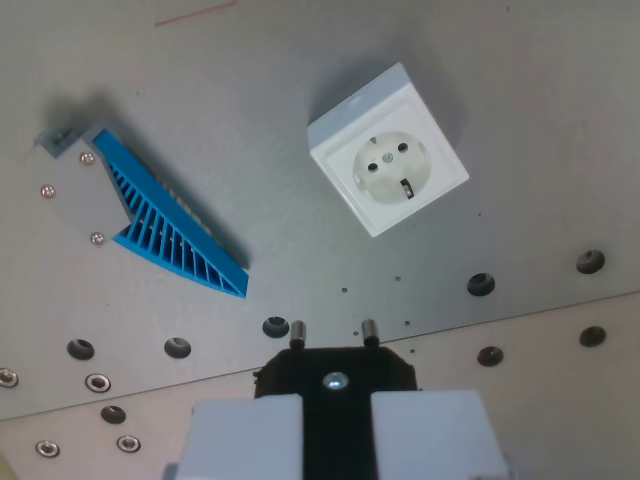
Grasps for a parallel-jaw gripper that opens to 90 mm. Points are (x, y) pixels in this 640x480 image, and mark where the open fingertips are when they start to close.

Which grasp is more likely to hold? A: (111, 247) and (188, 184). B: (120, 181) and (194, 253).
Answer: A

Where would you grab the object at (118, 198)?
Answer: [[111, 245], [185, 182]]

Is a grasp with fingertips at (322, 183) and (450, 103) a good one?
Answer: Yes

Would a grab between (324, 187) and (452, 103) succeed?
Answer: Yes

